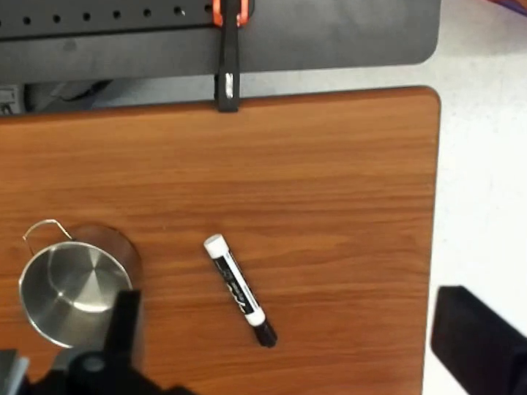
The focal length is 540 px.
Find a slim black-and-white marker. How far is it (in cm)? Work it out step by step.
Position in the image: (215, 245)
Opposite edges: (211, 236), (271, 347)
Apparent size = sqrt((271 - 211)^2 + (347 - 236)^2) = 126 px
Actual size ≈ 12.5 cm
Depth = focal length * actual size / apparent size = 540 * 12.5 / 126 = 53.6 cm
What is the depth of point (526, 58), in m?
1.19
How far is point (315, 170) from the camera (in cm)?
47.8
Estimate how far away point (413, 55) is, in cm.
46.1
